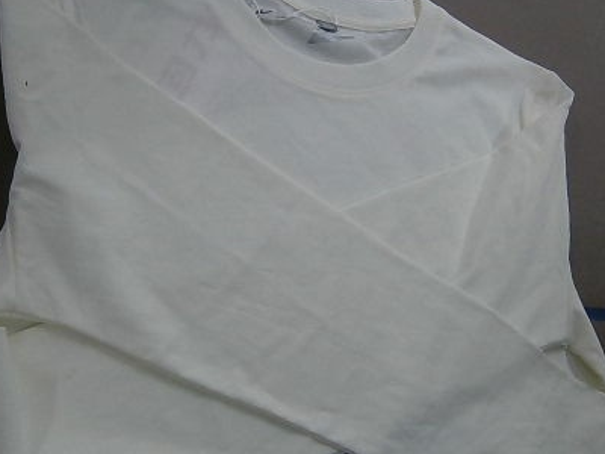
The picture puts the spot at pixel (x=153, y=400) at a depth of 38.7 centimeters.
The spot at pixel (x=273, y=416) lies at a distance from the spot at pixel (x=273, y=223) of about 11.8 centimeters.
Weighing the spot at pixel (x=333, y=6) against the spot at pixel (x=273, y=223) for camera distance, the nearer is the spot at pixel (x=273, y=223).
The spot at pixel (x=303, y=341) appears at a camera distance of 43.5 centimeters.
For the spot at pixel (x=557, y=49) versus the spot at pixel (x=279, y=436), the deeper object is the spot at pixel (x=557, y=49).
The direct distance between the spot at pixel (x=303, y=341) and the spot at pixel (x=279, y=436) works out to 5.8 centimeters.
